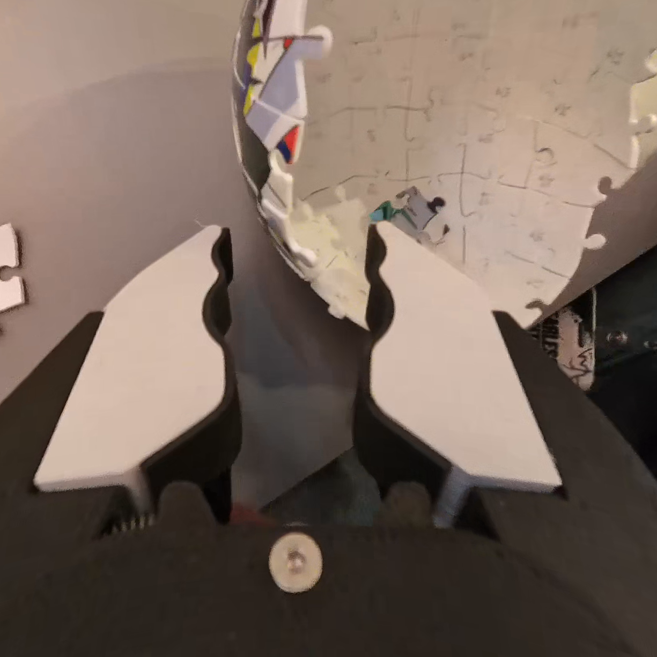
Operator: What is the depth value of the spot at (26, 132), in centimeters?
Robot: ~13.8 cm
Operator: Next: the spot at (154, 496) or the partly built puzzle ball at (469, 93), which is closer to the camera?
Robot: the spot at (154, 496)
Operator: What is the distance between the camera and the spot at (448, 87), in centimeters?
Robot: ~11.5 cm
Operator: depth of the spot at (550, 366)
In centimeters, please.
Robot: ~8.3 cm
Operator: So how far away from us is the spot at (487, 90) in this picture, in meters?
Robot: ~0.121 m
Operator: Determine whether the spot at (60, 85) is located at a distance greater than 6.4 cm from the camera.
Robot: yes
